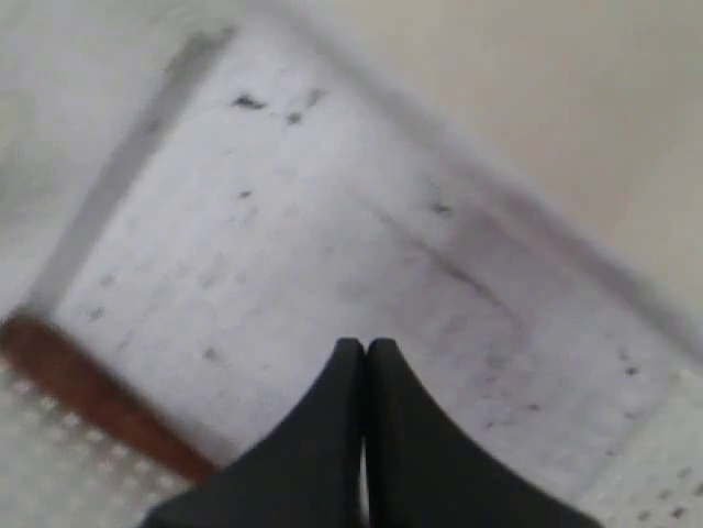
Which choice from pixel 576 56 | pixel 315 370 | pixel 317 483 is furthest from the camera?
pixel 315 370

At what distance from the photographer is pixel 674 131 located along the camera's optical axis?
15.8 centimetres

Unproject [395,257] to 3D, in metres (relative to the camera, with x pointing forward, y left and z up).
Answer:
(0.171, -0.014, -0.005)

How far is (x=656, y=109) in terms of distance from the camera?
156 millimetres

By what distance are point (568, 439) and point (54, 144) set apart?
191 millimetres

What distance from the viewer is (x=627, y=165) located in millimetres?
161

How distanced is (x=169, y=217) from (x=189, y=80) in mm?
42

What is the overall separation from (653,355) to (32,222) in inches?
7.97

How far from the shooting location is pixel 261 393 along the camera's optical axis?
0.603 ft

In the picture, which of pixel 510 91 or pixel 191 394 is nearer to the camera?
pixel 510 91

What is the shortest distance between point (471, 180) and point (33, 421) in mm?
167

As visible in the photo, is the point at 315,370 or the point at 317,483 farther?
the point at 315,370

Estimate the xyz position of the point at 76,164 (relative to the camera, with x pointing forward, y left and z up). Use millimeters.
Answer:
(169, 85, 24)

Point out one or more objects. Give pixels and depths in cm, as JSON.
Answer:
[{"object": "brown wooden spoon", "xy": [97, 402], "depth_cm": 18.3}]

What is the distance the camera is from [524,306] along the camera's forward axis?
0.567 feet

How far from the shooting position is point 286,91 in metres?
0.161

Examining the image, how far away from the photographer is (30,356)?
17.9cm

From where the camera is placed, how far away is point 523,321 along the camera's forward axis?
0.571 ft
